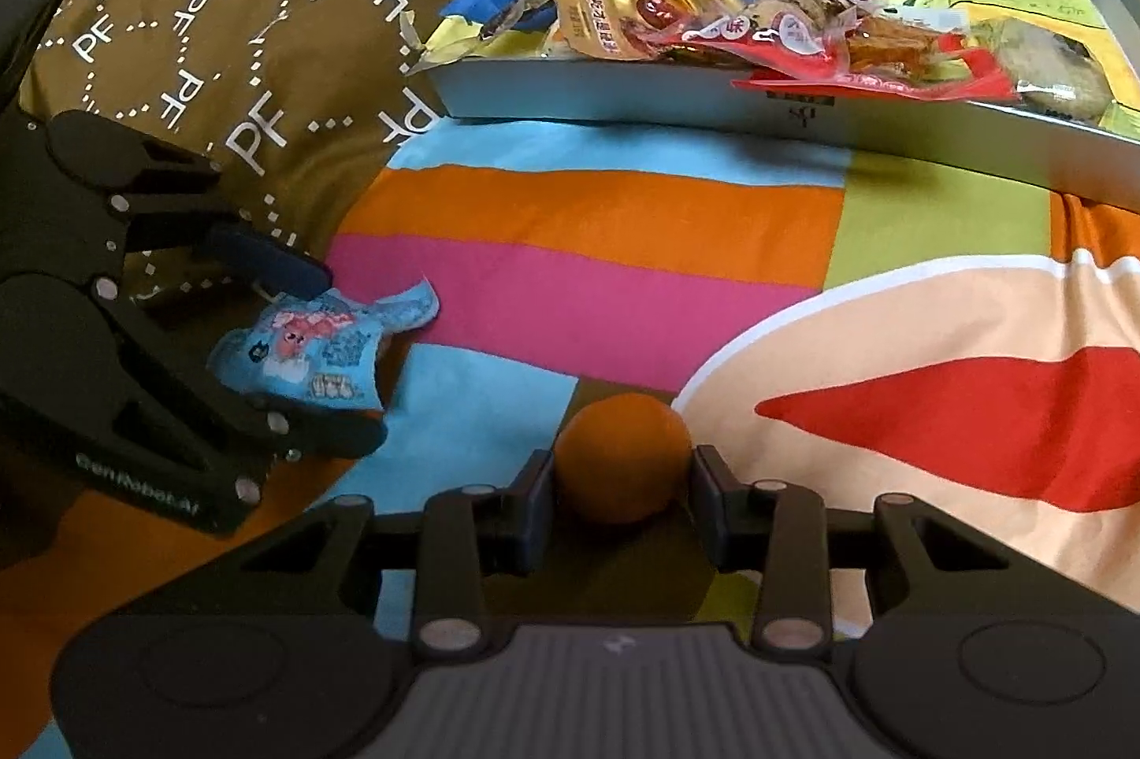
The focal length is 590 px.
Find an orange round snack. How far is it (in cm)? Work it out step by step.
Location: (624, 453)
Opposite edges: (555, 461), (690, 456)
Size in pixels = sqrt((690 - 555)^2 + (461 - 456)^2) = 135 px
Actual size ≈ 3.1 cm
Distance = focal length * actual size / size in pixels = 590 * 3.1 / 135 = 13.5 cm
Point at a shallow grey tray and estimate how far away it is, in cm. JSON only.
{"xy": [1079, 166], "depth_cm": 15.6}
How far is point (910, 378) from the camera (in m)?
0.157
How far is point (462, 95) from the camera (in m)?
0.246
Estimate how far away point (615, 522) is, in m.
0.135
